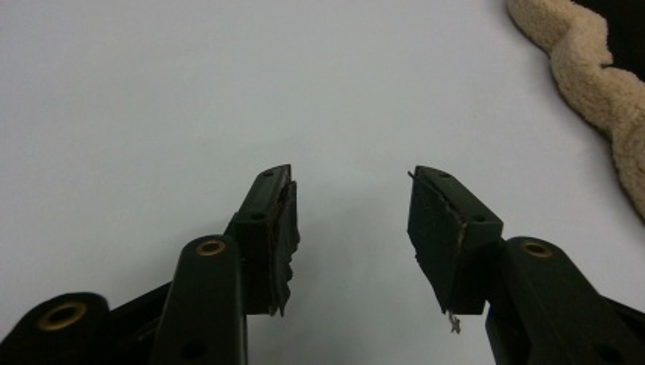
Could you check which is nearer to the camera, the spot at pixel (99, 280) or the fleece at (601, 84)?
spot at pixel (99, 280)

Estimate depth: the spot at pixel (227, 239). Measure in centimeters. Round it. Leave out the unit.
7

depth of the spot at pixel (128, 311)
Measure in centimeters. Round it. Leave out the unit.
6

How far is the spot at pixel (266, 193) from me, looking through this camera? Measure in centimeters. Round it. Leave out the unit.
9

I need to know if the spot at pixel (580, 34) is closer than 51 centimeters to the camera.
Yes

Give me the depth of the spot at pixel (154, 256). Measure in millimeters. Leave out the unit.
143

